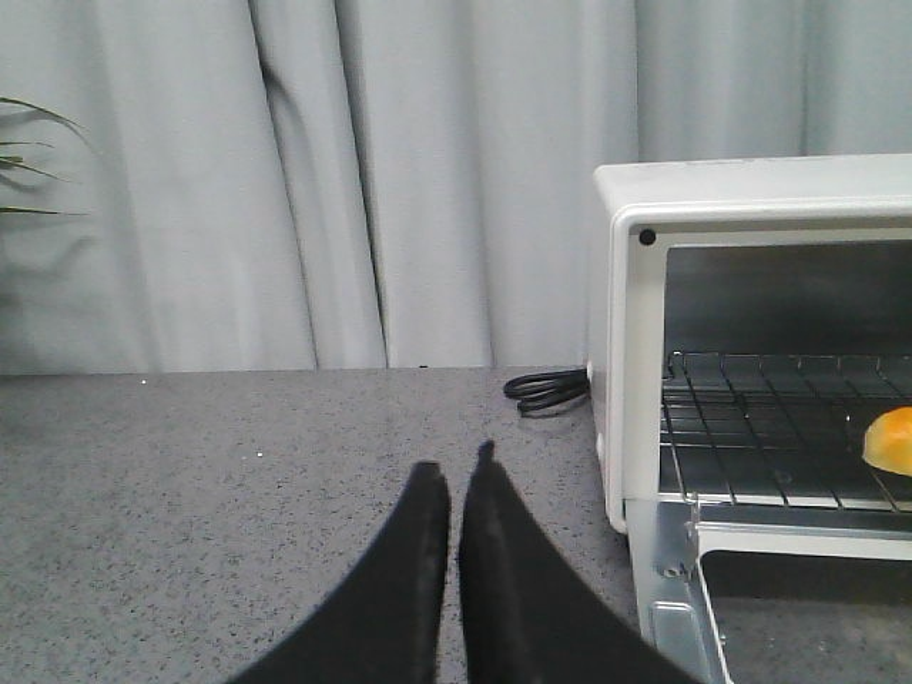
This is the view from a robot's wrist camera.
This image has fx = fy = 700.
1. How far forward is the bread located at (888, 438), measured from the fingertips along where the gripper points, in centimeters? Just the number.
18.4
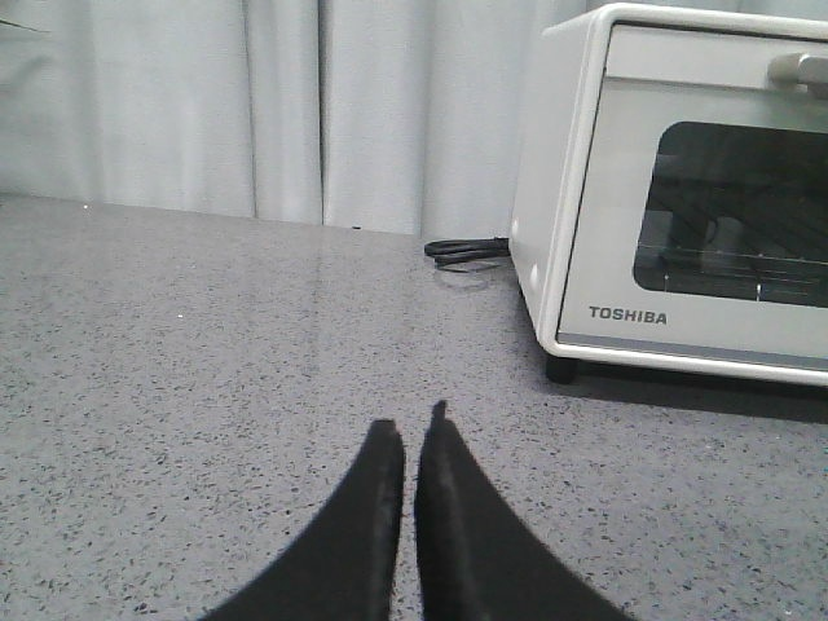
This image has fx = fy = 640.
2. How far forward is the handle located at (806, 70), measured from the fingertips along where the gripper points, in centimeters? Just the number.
20.0
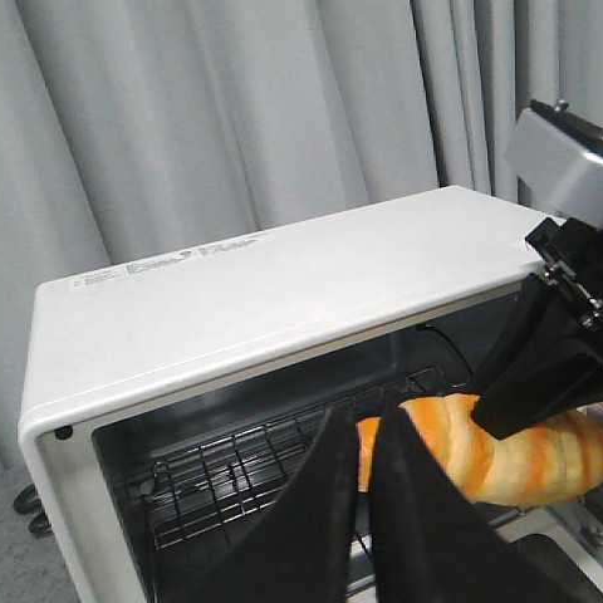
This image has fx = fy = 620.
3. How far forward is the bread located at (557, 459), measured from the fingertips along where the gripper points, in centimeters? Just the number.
13.8
